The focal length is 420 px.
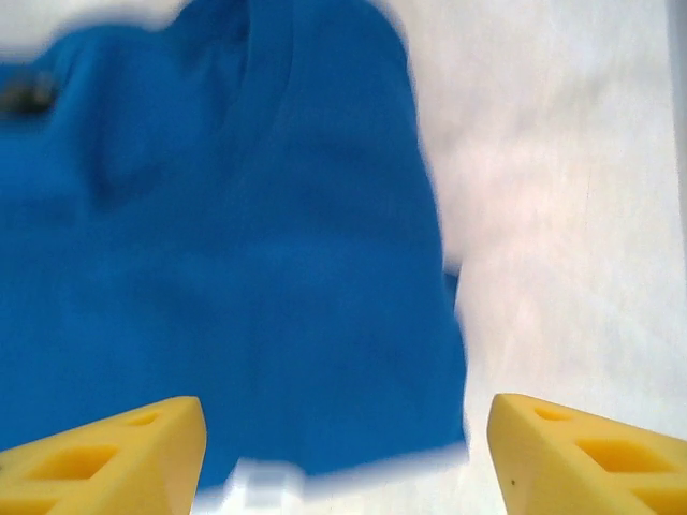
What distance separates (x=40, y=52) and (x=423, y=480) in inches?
9.41

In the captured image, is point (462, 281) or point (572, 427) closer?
point (572, 427)

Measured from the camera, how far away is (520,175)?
0.619ft

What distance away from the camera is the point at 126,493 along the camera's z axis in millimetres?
63

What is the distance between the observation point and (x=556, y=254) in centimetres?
19.1

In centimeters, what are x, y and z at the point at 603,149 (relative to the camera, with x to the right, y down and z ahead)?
(12.2, -5.0, 19.3)

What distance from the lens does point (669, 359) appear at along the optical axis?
0.648ft

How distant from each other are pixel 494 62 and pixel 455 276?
0.097 m

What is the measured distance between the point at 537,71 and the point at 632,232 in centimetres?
8.7

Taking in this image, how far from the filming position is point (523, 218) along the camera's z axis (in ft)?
0.620

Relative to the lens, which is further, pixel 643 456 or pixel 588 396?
pixel 588 396

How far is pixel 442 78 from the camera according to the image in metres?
0.185

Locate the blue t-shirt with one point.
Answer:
[237,247]

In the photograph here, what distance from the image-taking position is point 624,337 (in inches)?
7.67

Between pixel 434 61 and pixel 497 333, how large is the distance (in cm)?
12.4

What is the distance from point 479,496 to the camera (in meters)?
0.188

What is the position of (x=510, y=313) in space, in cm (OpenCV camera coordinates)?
(7.7, 2.5, 18.9)
